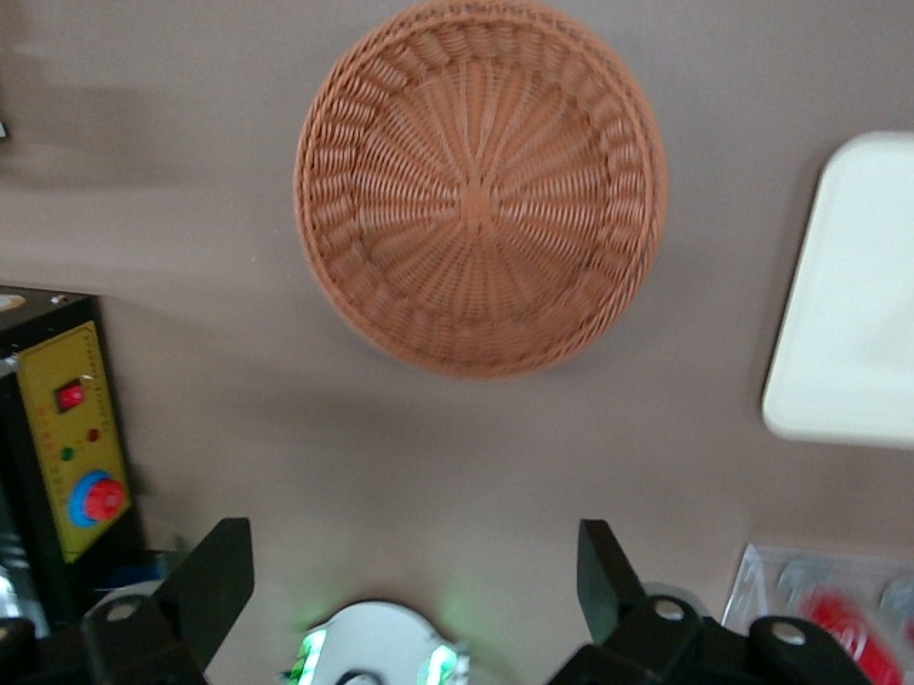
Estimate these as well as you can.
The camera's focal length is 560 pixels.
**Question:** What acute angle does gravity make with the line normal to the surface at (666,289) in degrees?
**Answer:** 0

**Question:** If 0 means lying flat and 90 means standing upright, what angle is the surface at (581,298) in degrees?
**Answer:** 55

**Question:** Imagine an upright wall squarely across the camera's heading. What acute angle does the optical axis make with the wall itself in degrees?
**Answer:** 22

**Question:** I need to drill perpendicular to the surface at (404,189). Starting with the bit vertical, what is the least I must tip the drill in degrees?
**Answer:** 3

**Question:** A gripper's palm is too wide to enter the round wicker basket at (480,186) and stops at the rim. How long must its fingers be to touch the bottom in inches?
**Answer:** 2.0

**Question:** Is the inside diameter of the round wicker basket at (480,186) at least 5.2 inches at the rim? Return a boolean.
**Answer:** true

